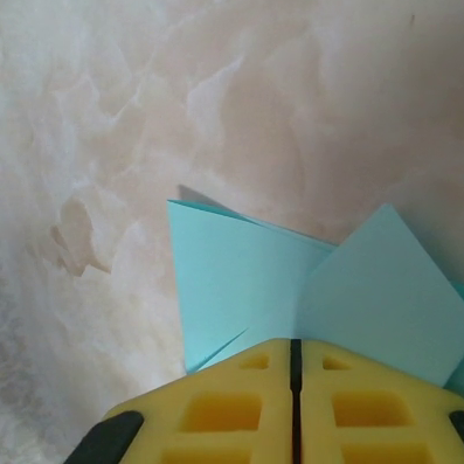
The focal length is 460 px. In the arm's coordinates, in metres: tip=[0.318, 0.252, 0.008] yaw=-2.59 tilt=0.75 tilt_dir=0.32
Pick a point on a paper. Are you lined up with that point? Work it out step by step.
Paper: pixel (240, 277)
Spot straight below the gripper: (305, 358)
Offset right in the picture ≈ -0.018 m
Offset up in the picture ≈ 0.012 m
Picture right, in the arm's axes = (cos(yaw), sin(yaw)) = (cos(-2.59), sin(-2.59)) = (-0.852, -0.524)
Picture up, in the arm's axes = (-sin(yaw), cos(yaw)) = (0.524, -0.852)
Move = offset right × picture right + offset up × picture up = -0.018 × (-0.852, -0.524) + 0.012 × (0.524, -0.852) = (0.022, -0.001) m
New position = tip + move = (0.318, 0.252) + (0.022, -0.001) = (0.340, 0.251) m
Length of the move = √(0.022² + (-0.001)²) = 0.022 m
Lined up (within 0.02 m)? 0.022 ≥ 0.02, so no
